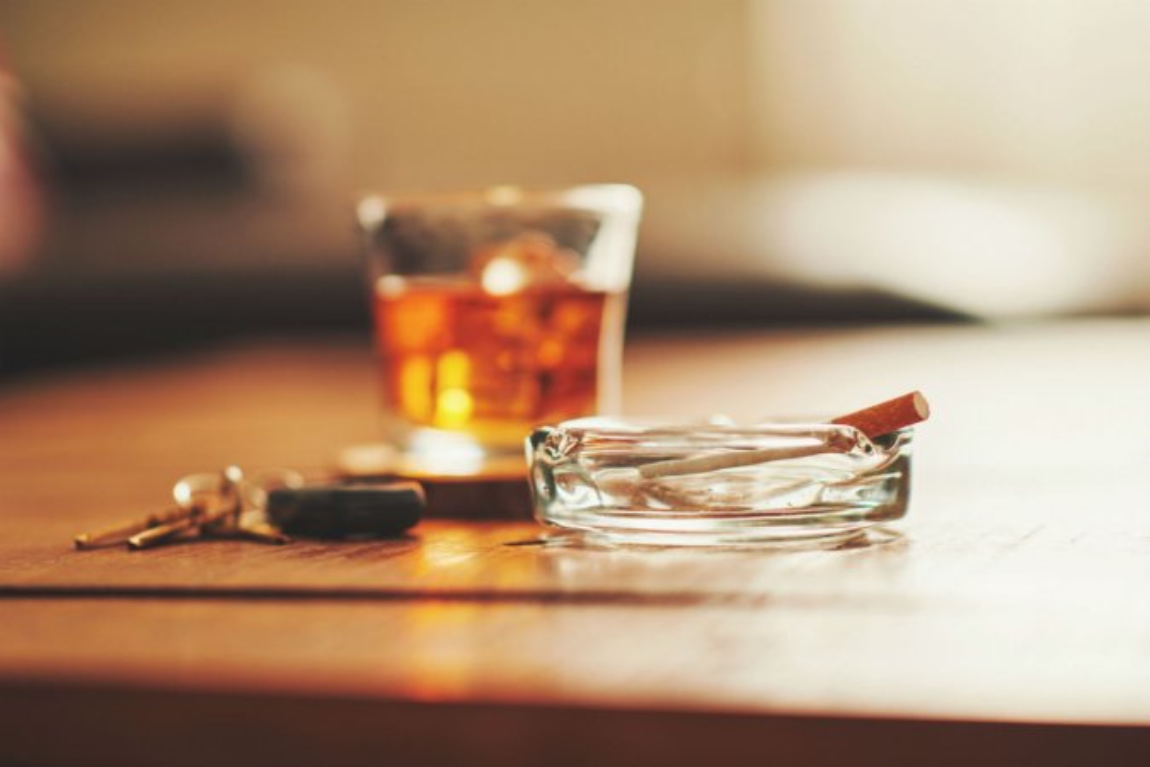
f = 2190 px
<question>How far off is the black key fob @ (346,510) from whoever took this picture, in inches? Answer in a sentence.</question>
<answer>The distance between the lens and the black key fob @ (346,510) is 23.2 in.</answer>
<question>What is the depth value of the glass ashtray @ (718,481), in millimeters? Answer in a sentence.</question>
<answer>From the viewpoint of this photo, the glass ashtray @ (718,481) is 563 mm away.</answer>
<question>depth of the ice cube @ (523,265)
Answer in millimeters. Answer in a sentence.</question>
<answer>The estimated depth of the ice cube @ (523,265) from the camera is 754 mm.</answer>
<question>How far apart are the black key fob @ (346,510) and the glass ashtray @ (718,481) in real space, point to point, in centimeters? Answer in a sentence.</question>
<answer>Measured in 3D, the distance from the black key fob @ (346,510) to the glass ashtray @ (718,481) is 10.2 cm.</answer>
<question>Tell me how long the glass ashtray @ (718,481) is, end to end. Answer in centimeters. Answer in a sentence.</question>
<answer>The estimated length of the glass ashtray @ (718,481) is 9.8 cm.</answer>
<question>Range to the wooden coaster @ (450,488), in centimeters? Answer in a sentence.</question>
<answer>Looking through the camera, the wooden coaster @ (450,488) is about 65.2 cm away.</answer>
